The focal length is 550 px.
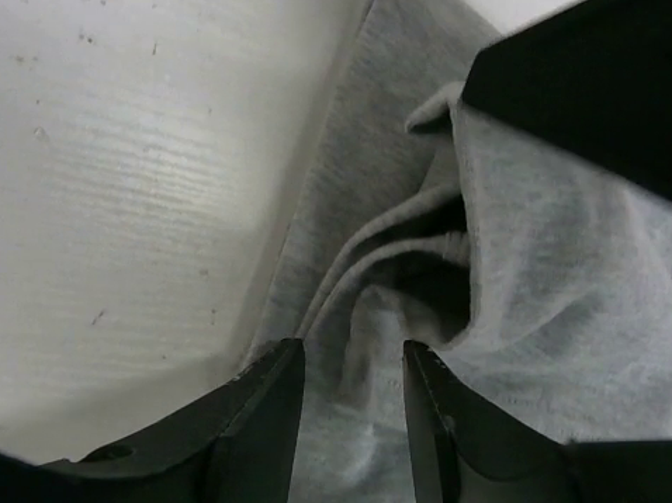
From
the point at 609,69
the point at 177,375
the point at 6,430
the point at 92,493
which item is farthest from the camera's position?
the point at 177,375

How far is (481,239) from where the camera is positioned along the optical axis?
0.13 meters

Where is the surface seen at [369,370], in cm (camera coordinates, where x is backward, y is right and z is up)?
(-15.5, 1.0, -3.4)

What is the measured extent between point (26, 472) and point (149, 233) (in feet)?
0.36

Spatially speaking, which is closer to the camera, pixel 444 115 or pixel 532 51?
pixel 532 51

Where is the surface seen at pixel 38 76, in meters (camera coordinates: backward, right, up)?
(-0.134, -0.069, 0.040)

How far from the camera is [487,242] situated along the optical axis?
13.3cm

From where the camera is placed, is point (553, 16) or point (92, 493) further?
point (553, 16)

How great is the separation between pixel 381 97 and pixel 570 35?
80 millimetres

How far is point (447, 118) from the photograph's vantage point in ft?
0.47

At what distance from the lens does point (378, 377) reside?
0.507ft

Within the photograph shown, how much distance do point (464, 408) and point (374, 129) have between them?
0.10 metres

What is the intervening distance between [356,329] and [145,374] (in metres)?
0.06

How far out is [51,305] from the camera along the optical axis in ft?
0.43

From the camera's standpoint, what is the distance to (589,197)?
0.501 feet

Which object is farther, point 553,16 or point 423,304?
point 423,304

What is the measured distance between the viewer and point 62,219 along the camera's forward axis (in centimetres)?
13.5

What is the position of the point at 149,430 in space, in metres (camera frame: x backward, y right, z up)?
(-0.086, -0.029, -0.028)

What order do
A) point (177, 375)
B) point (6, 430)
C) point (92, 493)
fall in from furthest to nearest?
point (177, 375) > point (6, 430) > point (92, 493)

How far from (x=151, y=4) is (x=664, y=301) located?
0.627 feet

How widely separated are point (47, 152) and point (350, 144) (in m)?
0.08

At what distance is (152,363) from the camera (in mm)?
144

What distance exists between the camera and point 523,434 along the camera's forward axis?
3.09 inches
